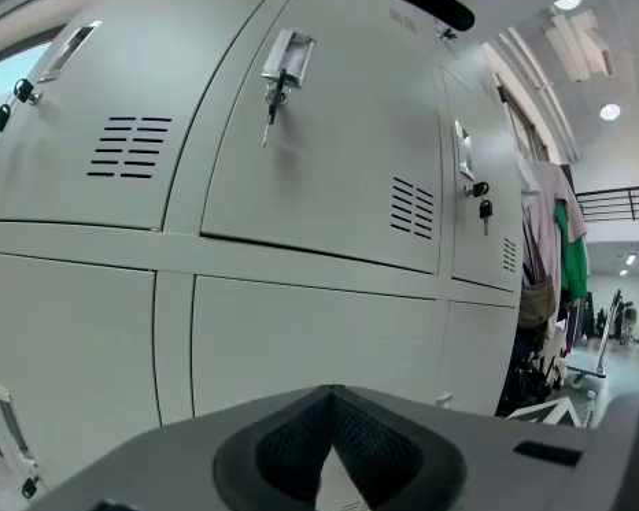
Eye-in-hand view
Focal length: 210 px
Of point (357, 425) and point (479, 408), nearest the camera position is point (357, 425).
From point (285, 318) to point (328, 219) it is 95 mm.
Point (281, 111) appears at a camera distance of 181 mm.
Of point (243, 174) and point (165, 317), the more distant from the viewpoint is point (243, 174).
The picture puts point (285, 318) at a depth of 167 mm.
The estimated depth of point (328, 219) from the camera is 188 mm.
